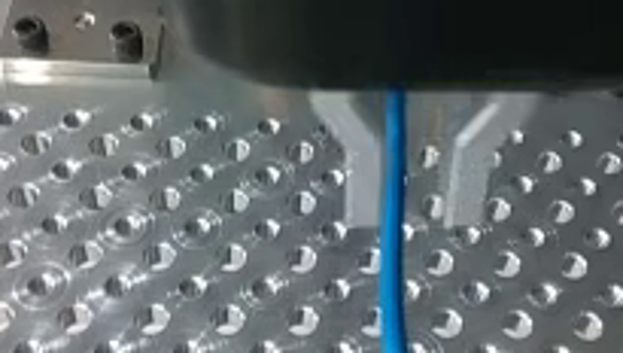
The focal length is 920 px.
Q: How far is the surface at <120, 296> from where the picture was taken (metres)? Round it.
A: Estimated at 0.25 metres.
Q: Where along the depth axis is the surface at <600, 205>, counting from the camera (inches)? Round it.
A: Close to 11 inches.
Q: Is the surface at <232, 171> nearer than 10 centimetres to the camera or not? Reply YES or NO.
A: NO
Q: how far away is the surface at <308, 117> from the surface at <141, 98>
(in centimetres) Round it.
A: I get 5 centimetres.
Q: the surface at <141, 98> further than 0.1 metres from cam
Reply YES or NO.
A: YES
